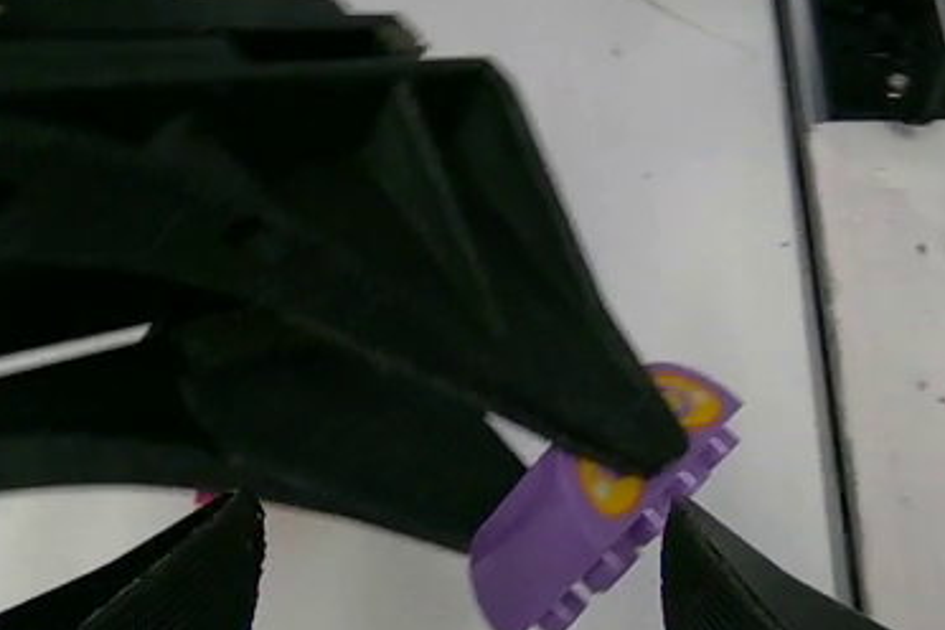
(1) How far are the tips of the gripper jaws from the purple lego in cm?
Solution: 2.1
